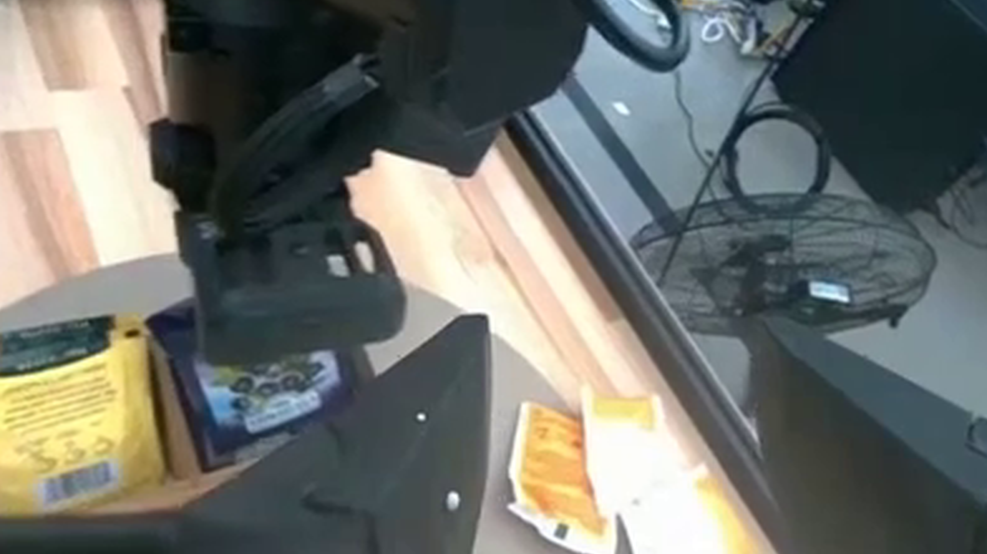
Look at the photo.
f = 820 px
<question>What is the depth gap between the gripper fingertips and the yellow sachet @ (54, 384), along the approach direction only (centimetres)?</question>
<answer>Close to 18.9 centimetres.</answer>
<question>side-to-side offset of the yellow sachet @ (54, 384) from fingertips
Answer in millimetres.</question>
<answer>I'd say 216 millimetres left.</answer>
